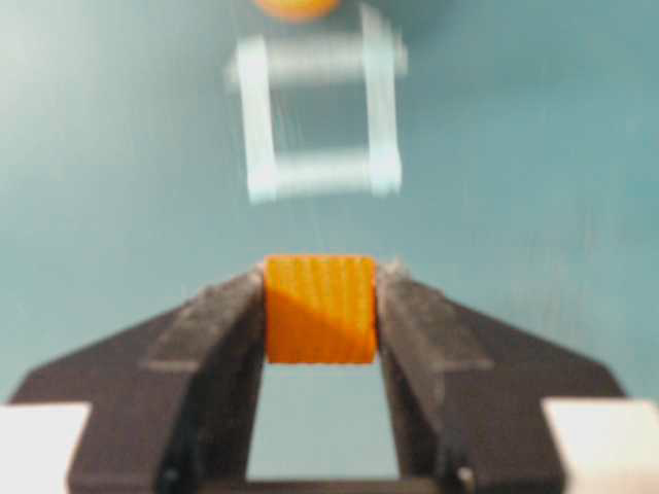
Please report the distance between the lens and the spot at pixel (50, 347). Give it in mm. Format: JSON Answer: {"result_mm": 273}
Estimate the true distance between the spot at pixel (31, 115) and the spot at pixel (50, 347). Give it in mm. Format: JSON Answer: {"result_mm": 95}
How far off is the spot at pixel (31, 345) from whoever took this picture in mm? Format: JSON Answer: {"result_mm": 273}
Judge whether the spot at pixel (629, 261) lies more than 200 mm away from the camera. Format: JSON Answer: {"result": true}
How far away does the spot at pixel (31, 115) sit from the point where this was shot in mm? Format: JSON Answer: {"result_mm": 273}
So is the spot at pixel (517, 72) further from the camera than 500 mm, would you say? Format: JSON Answer: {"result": false}
Please estimate how far the spot at pixel (517, 72) lies from the spot at pixel (513, 67). Give it in mm. Format: JSON Answer: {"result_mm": 3}
